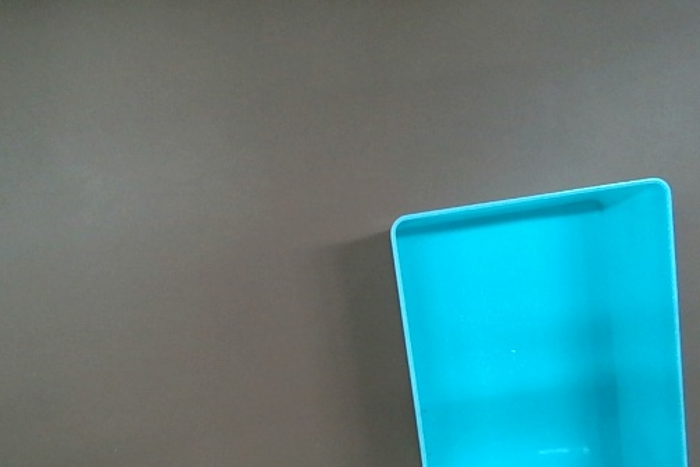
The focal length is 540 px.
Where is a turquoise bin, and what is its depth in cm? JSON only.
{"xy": [540, 298], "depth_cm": 56.3}
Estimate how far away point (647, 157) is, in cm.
54.6
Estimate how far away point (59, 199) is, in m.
0.543
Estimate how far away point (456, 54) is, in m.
0.531
